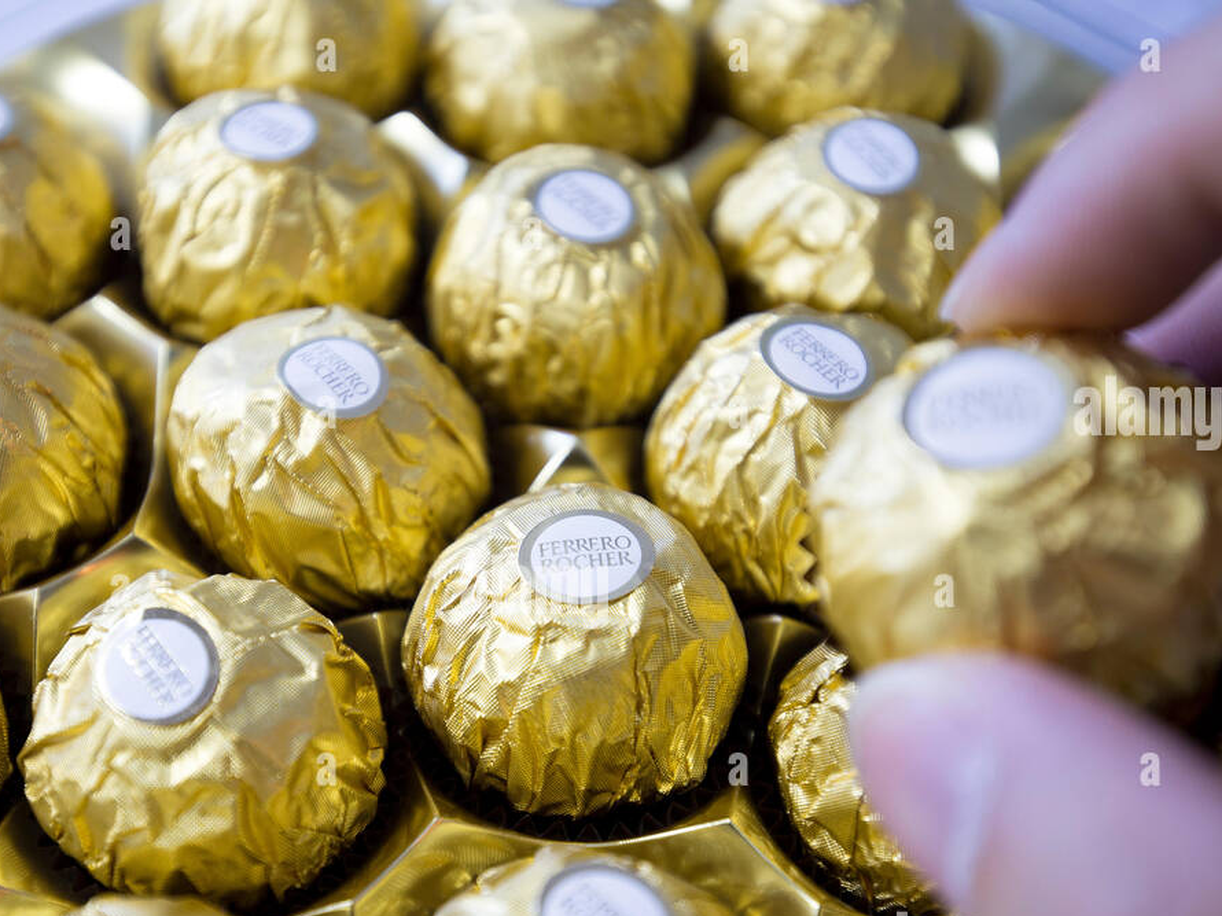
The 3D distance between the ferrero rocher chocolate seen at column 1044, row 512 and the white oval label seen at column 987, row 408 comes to one centimetre.
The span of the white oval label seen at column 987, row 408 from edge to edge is one centimetre.
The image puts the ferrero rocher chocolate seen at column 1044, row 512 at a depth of thirteen centimetres.
